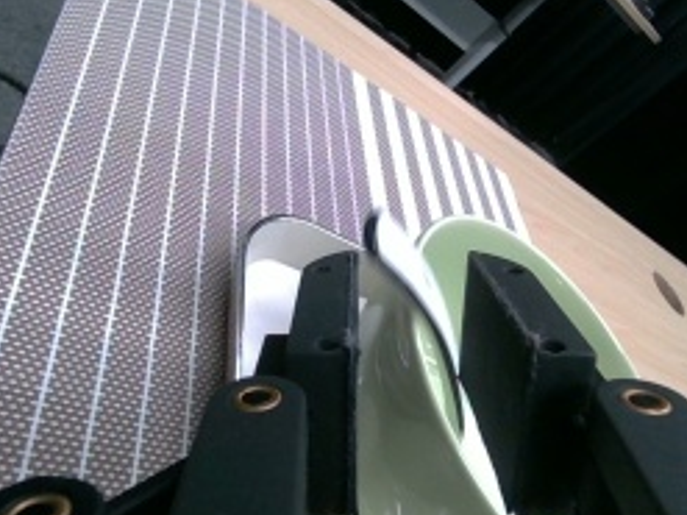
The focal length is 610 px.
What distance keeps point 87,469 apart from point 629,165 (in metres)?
1.810

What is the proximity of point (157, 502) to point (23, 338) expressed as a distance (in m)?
0.109

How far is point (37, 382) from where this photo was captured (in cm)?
14.9

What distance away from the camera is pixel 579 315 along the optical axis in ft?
0.715

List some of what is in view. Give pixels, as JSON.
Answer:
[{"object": "handle", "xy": [401, 268]}]

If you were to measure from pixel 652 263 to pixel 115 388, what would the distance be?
1.873ft

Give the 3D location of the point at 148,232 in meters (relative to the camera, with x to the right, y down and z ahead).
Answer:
(-0.063, -0.008, 0.199)

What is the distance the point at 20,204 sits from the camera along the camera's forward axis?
17.4 cm

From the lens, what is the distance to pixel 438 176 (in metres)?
0.370

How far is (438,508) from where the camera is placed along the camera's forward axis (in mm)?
136

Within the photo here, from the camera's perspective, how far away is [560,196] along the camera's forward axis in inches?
20.25

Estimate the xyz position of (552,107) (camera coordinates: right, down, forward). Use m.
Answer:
(0.935, -0.672, 2.677)

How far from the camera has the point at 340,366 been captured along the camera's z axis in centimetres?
7.6

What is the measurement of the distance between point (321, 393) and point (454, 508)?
0.071 m

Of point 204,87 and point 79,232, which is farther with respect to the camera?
point 204,87

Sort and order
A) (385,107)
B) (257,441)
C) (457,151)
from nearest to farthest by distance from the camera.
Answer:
(257,441)
(385,107)
(457,151)

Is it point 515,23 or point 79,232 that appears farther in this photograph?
point 515,23

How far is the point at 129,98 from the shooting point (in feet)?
0.748
